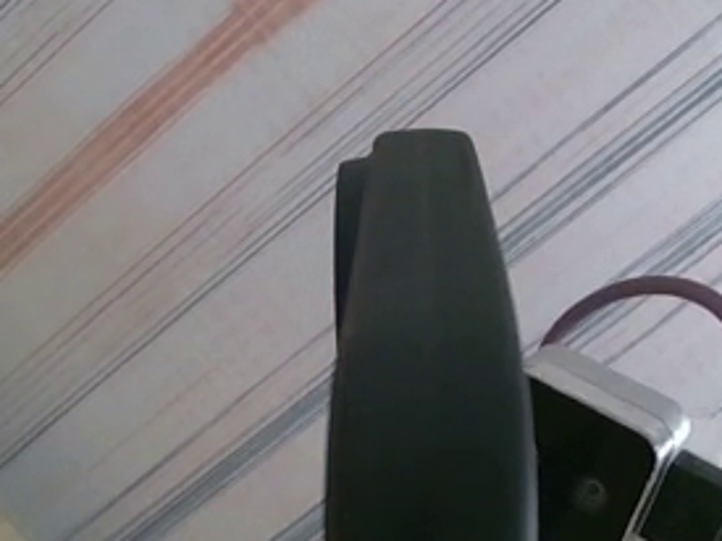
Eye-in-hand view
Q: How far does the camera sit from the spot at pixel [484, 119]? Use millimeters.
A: The camera is 689 millimeters from the spot at pixel [484, 119].
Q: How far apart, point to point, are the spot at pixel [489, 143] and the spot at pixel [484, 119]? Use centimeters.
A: Around 1.6 centimeters.
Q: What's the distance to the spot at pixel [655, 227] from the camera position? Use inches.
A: Roughly 26.9 inches.
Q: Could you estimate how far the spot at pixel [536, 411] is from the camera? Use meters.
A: It's about 0.232 meters away.
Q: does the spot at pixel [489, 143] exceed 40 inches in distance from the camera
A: Nope.
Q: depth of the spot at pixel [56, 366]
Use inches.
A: The camera is 29.7 inches from the spot at pixel [56, 366].
